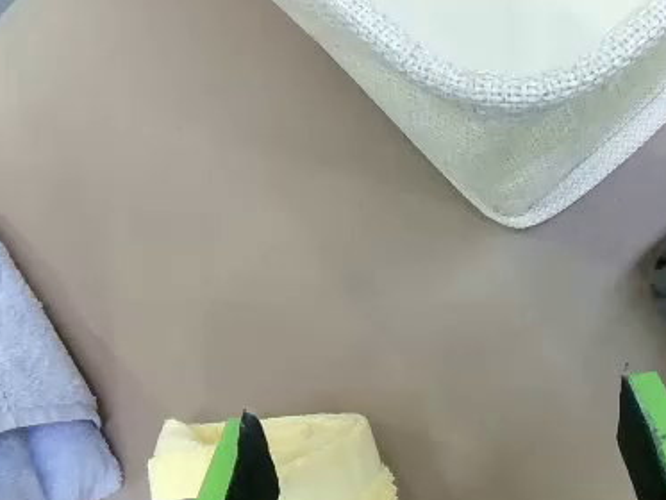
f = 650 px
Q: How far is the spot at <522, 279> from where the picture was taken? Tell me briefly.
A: Somewhere near 0.24 m.
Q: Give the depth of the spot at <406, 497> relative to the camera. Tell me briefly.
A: About 0.24 m from the camera.
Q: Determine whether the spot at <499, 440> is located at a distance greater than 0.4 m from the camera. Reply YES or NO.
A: NO
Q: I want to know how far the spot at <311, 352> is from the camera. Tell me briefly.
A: About 0.26 m.
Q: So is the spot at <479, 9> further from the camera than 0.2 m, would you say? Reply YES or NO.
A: YES
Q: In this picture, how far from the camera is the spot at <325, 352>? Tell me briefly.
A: The depth is 0.26 m.
